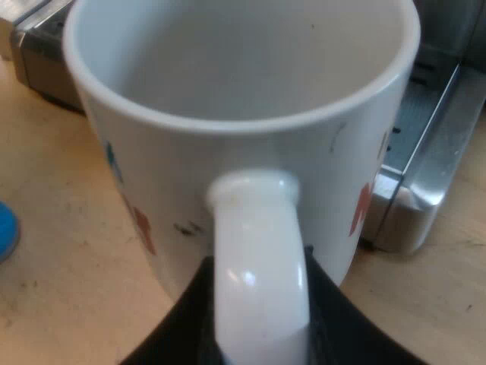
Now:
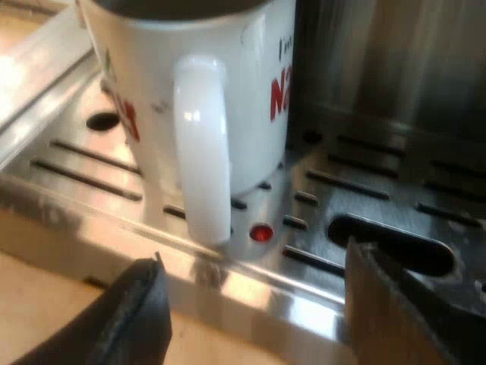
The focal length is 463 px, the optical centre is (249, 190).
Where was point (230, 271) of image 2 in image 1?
hidden
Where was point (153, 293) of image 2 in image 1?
on the gripper
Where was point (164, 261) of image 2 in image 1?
hidden
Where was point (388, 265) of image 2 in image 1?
on the gripper
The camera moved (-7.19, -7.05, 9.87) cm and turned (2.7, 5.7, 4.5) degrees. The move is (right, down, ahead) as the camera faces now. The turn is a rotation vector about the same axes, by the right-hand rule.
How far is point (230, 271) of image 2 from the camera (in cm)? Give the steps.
Match in image 1: hidden, so can't triangulate
Estimated depth ≈ 20.2 cm
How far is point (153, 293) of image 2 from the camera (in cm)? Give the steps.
Match in image 1: it moves with the camera, so can't triangulate
Estimated depth ≈ 10.7 cm
